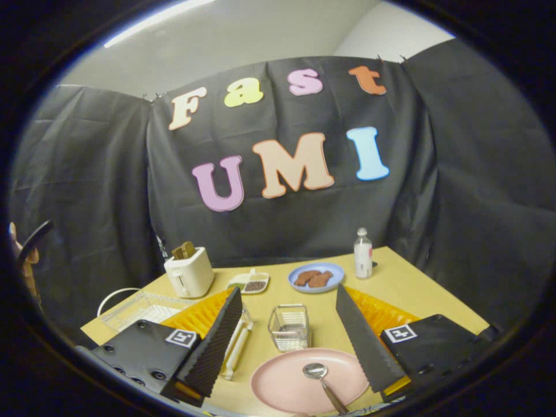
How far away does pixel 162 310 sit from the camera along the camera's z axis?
48.1cm

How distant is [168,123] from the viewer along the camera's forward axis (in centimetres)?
103.7

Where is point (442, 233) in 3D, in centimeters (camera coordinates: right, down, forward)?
(90.4, 14.8, 74.3)

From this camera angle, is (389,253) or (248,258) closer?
(389,253)

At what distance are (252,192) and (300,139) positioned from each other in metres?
0.407

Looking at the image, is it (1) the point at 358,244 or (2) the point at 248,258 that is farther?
(2) the point at 248,258

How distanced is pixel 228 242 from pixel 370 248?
0.755 metres

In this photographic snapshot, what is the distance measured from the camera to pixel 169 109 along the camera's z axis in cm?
103.3

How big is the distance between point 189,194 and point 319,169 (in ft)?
2.491

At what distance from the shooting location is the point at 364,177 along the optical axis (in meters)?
0.881

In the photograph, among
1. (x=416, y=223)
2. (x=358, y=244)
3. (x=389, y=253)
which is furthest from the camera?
(x=416, y=223)

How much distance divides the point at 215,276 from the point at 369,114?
1.259 meters

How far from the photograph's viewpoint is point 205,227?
104.2 cm

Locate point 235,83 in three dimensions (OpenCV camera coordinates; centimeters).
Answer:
(-29.1, -93.5, 95.5)

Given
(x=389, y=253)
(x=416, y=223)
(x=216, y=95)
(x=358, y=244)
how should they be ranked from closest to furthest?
(x=358, y=244) < (x=389, y=253) < (x=416, y=223) < (x=216, y=95)

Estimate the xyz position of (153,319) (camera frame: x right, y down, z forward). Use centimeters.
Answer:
(-43.0, 41.5, 42.0)

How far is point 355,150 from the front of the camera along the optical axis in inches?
34.66

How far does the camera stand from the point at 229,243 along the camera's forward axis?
1031mm

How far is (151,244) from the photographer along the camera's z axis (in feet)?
3.575

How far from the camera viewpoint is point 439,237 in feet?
2.502

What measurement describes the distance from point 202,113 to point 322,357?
4.571ft

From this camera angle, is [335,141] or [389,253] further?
[335,141]

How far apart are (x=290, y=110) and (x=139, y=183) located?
112.1 centimetres
